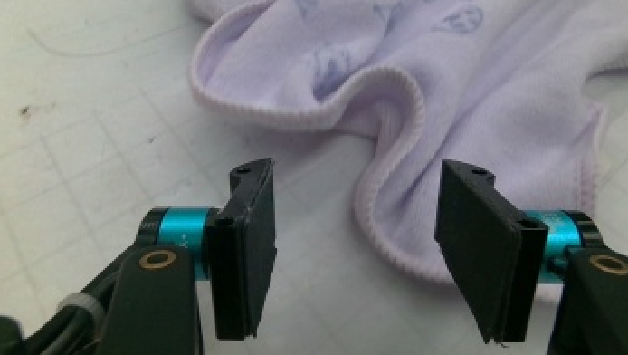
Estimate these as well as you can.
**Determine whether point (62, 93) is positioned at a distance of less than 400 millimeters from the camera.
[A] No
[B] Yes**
B

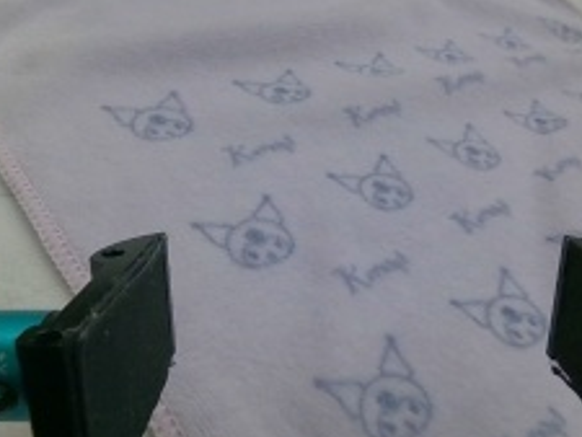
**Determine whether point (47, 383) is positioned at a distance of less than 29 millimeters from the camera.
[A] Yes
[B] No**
B

